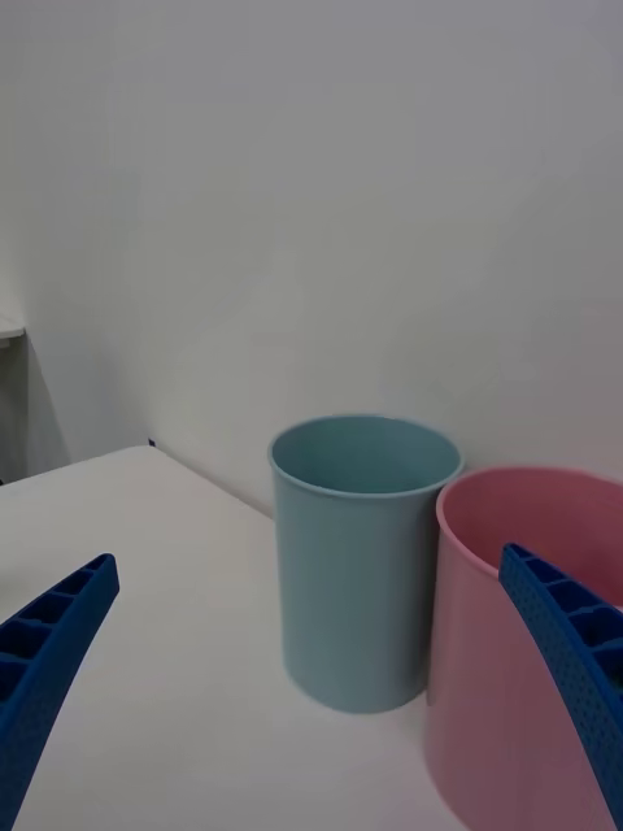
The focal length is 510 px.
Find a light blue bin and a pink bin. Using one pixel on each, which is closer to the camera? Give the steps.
Light blue bin: at (351, 571), depth ≈ 38.4 cm
Pink bin: at (474, 649), depth ≈ 31.1 cm
Comparison: 31.1 < 38.4
Answer: pink bin
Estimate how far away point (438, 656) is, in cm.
35.6
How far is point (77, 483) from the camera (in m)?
0.84
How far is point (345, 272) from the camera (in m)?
0.52
